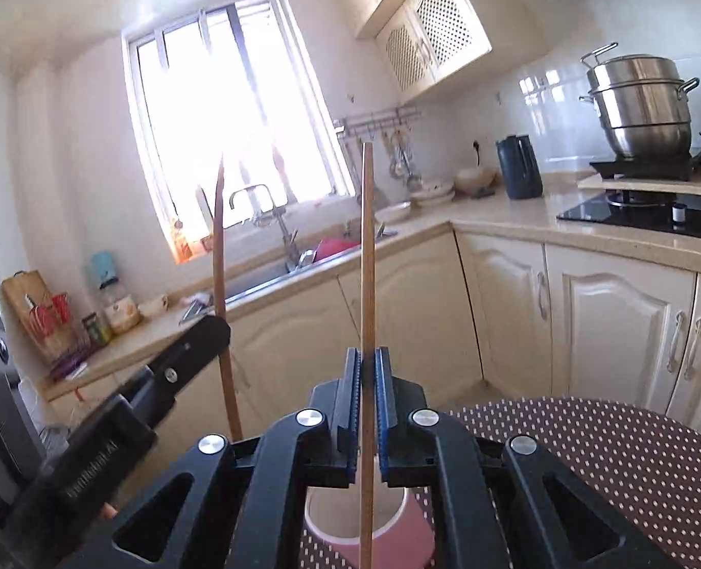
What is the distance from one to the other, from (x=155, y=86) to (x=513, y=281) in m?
1.839

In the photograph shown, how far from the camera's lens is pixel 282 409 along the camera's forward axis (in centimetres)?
98.1

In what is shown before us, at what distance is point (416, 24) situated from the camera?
0.965 metres

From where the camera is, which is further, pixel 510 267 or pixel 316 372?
pixel 316 372

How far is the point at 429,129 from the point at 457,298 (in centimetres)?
95.0

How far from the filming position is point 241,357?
0.913 m

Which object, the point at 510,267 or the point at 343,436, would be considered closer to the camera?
the point at 343,436

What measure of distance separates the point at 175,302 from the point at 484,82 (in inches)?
68.75

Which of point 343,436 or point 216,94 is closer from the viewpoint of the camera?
point 343,436

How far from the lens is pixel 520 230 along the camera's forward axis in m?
0.699

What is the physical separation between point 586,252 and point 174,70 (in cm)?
189.1

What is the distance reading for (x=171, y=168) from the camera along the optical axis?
1293mm

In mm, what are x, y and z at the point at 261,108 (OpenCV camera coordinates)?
(-449, -866, 1341)

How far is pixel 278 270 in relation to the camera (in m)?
1.324

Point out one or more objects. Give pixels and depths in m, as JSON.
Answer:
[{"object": "brown polka-dot table", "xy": [596, 464], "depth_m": 0.200}]

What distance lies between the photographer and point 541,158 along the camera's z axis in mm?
1107

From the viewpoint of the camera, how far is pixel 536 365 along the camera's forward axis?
840 mm

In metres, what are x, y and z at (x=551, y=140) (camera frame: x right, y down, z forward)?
(0.824, -0.596, 1.007)
